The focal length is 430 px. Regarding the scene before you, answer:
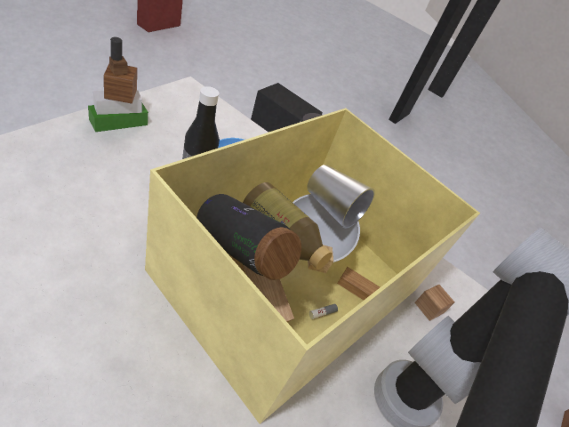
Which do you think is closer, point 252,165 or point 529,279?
point 529,279

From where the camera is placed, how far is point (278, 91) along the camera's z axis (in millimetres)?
2122

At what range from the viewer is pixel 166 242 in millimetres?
596

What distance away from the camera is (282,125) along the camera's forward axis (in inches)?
82.14

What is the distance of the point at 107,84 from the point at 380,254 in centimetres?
63.9

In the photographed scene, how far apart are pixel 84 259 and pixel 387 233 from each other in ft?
1.761

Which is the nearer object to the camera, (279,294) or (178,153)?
(279,294)

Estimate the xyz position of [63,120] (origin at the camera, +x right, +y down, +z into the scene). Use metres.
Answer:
(-0.463, -0.195, 0.897)

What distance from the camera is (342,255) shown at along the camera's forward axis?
700 millimetres

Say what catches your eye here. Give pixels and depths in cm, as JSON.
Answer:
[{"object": "cube", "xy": [118, 67], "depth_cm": 83.4}, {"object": "battery", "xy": [323, 311], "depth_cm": 71.7}, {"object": "cup", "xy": [340, 195], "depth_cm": 66.3}, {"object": "cylinder", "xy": [116, 48], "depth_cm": 81.3}]

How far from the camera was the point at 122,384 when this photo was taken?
57.3 cm

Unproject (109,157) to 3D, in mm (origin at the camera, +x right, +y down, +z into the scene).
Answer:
(-350, -113, 859)

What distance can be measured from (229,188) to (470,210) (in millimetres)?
387

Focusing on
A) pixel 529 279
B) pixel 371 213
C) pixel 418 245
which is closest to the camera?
pixel 529 279

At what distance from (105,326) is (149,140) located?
441mm

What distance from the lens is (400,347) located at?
28.68 inches

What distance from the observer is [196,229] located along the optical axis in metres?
0.516

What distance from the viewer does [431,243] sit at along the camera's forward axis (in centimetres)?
75.6
